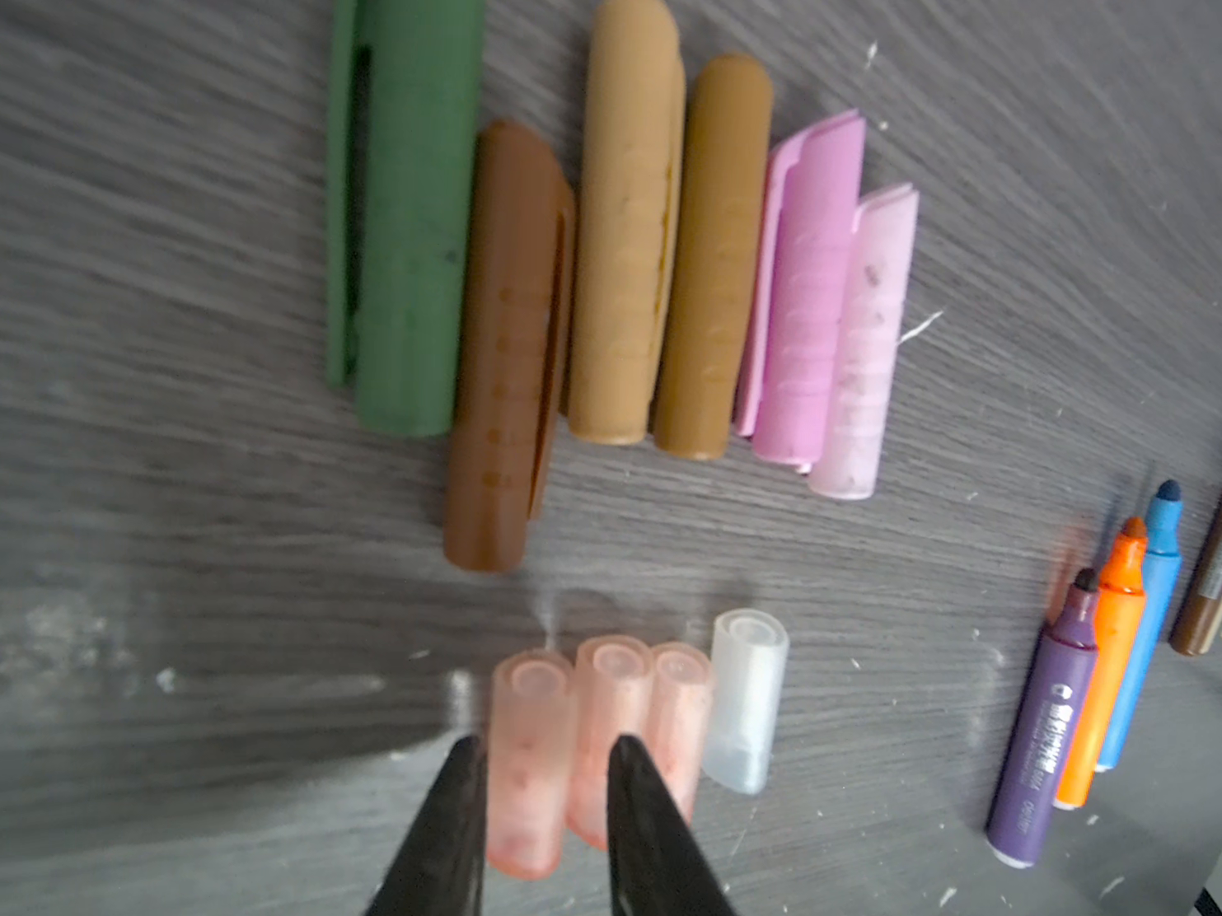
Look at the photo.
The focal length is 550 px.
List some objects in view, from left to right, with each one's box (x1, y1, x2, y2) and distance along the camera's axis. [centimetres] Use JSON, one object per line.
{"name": "brown marker", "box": [444, 120, 575, 572], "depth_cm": 7.5}
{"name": "pink marker cap", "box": [486, 650, 578, 880], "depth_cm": 9.6}
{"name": "pink marker cap", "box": [567, 635, 654, 850], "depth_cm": 10.1}
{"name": "pink marker cap", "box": [644, 642, 715, 820], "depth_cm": 11.1}
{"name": "brown marker", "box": [653, 54, 773, 460], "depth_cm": 8.5}
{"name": "translucent white plastic tube", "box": [703, 609, 789, 795], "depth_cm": 11.9}
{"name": "pink marker cap", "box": [734, 110, 865, 469], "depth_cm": 10.4}
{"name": "pink marker cap", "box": [808, 184, 920, 500], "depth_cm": 10.5}
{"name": "purple marker", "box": [986, 568, 1098, 868], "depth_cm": 20.6}
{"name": "orange marker", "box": [1054, 516, 1148, 810], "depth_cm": 20.4}
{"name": "blue marker", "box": [1096, 479, 1182, 772], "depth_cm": 21.0}

